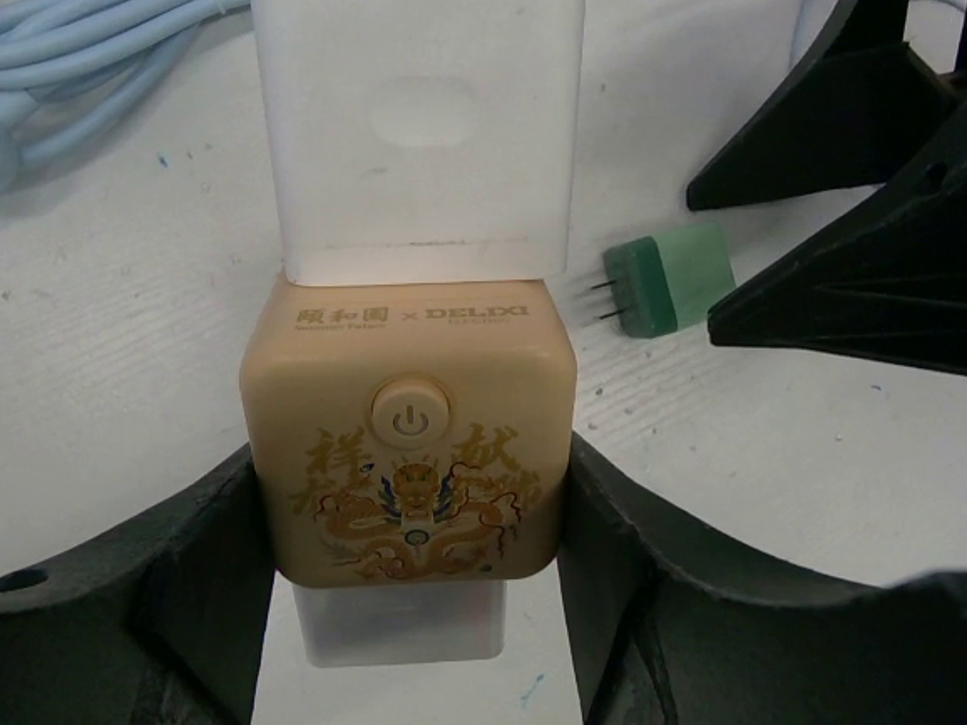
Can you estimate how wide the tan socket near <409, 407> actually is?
about 0.053 m

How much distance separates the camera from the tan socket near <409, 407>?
about 0.104 m

